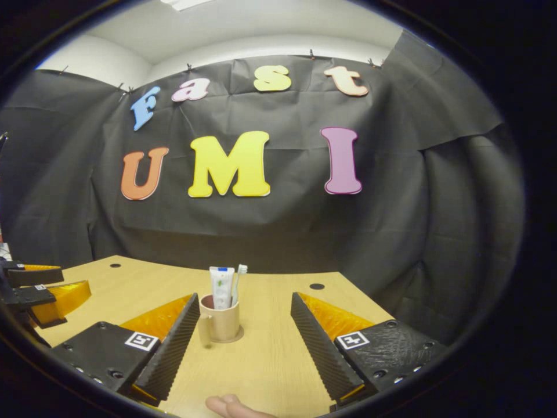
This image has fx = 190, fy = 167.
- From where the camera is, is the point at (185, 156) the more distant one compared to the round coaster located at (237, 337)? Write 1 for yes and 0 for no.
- 1
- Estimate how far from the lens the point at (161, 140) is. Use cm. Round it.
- 80 cm
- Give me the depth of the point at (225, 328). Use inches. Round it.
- 11 in
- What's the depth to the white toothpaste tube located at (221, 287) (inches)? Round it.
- 11 in
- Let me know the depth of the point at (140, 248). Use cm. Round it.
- 72 cm
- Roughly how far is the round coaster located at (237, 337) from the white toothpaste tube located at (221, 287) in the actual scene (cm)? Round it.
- 15 cm
